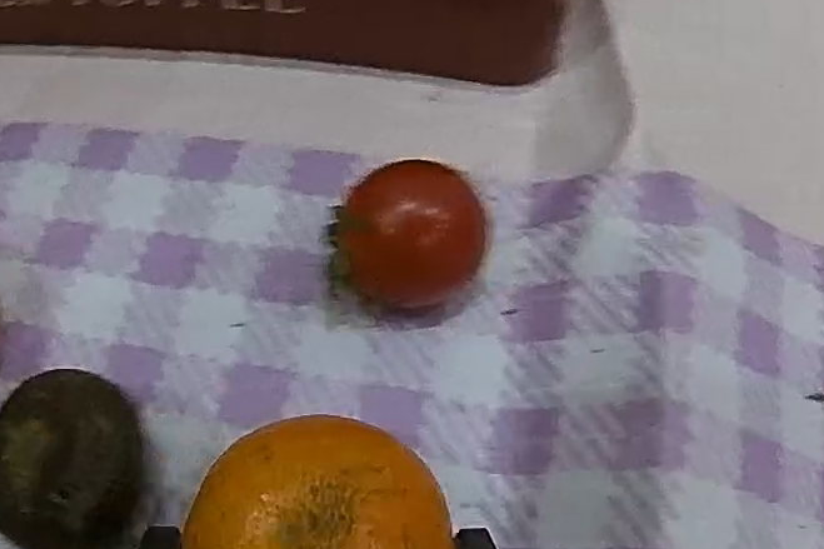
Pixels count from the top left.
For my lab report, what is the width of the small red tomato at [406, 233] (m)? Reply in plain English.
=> 0.028 m
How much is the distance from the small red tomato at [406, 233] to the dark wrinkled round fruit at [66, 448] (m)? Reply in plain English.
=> roughly 0.068 m
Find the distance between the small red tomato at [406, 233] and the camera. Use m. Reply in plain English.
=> Its depth is about 0.132 m.
